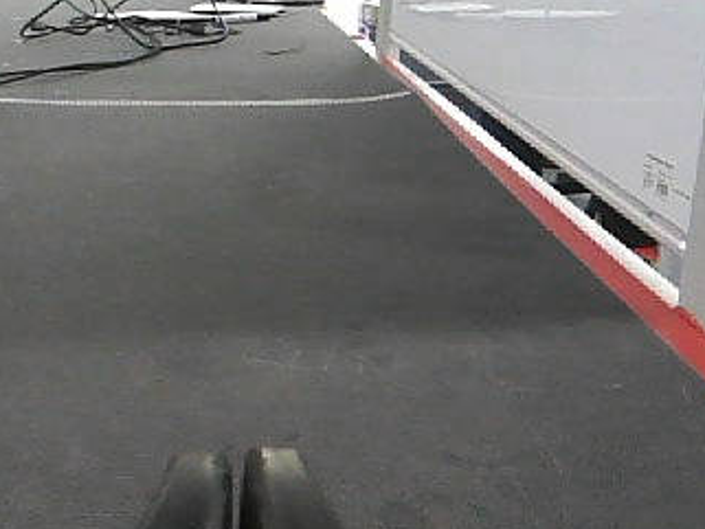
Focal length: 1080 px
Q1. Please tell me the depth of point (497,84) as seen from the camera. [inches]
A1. 45.9 inches

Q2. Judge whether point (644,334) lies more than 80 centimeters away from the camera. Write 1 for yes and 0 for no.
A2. 0

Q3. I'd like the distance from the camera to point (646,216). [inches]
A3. 30.8 inches

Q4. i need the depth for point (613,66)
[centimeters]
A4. 84.4 centimeters

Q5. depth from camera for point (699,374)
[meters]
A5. 0.614 meters

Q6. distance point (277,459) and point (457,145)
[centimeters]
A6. 101.3 centimeters

